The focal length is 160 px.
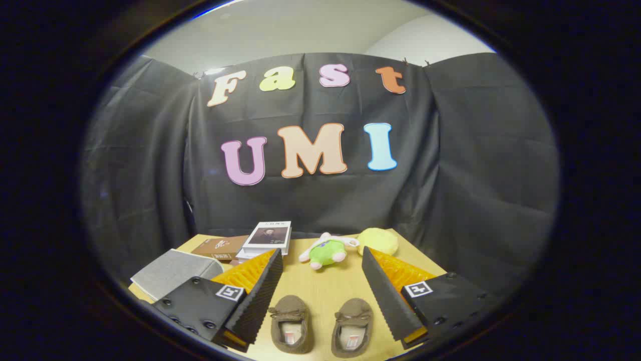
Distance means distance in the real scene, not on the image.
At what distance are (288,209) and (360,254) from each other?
20.26 inches

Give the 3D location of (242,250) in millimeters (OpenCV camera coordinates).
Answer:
(-332, 291, 546)

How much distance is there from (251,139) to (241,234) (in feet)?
2.308

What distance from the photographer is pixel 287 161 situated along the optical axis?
2.911 feet

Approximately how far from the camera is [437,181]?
0.899 metres

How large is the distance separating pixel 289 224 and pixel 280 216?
0.202 meters

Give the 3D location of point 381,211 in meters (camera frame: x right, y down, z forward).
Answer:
(0.320, 0.165, 0.899)

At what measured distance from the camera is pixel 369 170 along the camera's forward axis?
2.928 feet

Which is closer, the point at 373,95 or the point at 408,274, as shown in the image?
the point at 408,274

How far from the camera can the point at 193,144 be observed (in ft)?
2.614

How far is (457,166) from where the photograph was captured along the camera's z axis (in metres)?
0.728

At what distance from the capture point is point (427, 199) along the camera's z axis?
90.2cm

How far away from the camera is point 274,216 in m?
0.961

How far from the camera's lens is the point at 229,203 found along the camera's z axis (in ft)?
3.035

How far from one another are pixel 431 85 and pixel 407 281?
1.331 m

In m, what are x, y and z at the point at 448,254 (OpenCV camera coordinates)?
(0.784, 0.496, 0.735)

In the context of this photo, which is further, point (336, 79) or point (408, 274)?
point (336, 79)

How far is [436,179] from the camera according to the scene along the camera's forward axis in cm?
90.2

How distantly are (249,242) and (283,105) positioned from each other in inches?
32.71

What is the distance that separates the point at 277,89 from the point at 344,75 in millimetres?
418

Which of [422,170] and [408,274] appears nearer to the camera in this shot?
[408,274]
